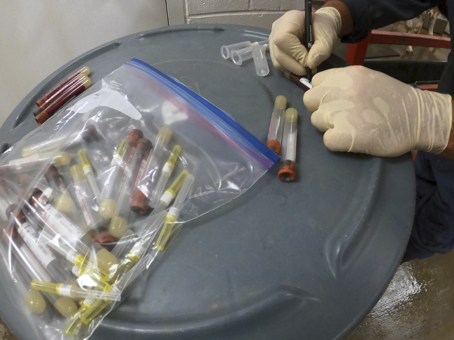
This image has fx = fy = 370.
Question: width of the latex glove @ (377, 113)?
(A) 108 mm
(B) 166 mm
Answer: A

Question: distance from camera to the latex glove @ (377, 113)?
(A) 832 mm
(B) 1422 mm
(C) 487 mm
Answer: C

Question: Next: overall length of the blue zipper seal on bag.
(A) 241 mm
(B) 348 mm
(C) 503 mm
(D) 726 mm
Answer: A

